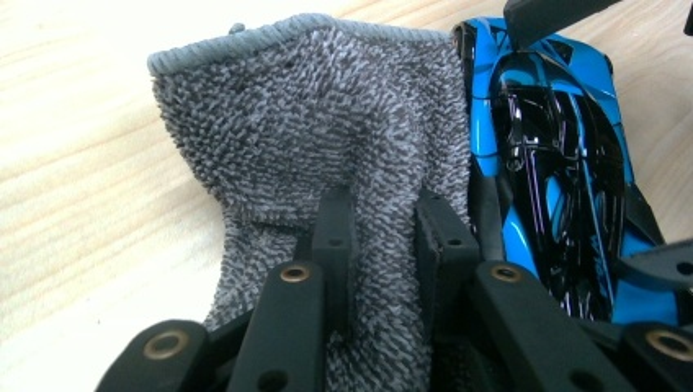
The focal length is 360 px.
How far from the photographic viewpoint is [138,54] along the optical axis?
14.2cm

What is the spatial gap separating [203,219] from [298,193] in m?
0.043

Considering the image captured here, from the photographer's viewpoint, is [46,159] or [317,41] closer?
[317,41]

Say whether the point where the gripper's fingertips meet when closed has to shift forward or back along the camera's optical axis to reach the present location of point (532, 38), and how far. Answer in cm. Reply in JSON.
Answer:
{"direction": "forward", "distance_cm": 2.6}

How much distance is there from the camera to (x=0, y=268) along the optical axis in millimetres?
104

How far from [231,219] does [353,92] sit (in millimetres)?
51

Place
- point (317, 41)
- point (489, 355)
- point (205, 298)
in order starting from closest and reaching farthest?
point (489, 355), point (317, 41), point (205, 298)

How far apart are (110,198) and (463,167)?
0.113 metres

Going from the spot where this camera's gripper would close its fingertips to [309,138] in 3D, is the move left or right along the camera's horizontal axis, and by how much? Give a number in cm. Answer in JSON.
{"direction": "left", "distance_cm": 1.9}

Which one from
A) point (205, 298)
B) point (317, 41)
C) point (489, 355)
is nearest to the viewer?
point (489, 355)

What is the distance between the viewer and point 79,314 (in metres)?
0.102

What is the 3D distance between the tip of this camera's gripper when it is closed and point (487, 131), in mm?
50

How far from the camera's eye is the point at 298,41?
0.087 meters

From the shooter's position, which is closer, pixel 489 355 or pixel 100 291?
pixel 489 355

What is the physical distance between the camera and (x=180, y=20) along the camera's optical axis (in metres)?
0.153

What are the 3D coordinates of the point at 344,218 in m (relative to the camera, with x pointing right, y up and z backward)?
(-0.001, -0.005, -0.082)

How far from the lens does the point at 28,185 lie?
11.4 centimetres

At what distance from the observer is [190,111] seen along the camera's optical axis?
0.087 meters

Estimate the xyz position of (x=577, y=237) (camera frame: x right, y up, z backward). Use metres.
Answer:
(0.069, -0.012, -0.105)

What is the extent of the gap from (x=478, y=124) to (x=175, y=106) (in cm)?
9.6

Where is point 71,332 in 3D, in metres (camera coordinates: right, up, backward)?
(-0.078, -0.039, -0.100)

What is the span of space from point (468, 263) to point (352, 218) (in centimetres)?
2.8

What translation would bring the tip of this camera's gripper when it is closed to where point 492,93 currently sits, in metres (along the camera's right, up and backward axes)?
(0.044, 0.045, -0.017)

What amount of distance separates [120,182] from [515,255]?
129 mm

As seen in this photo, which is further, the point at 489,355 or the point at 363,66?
the point at 363,66

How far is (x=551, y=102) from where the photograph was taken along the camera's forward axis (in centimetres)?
12.0

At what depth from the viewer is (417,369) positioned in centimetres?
7.8
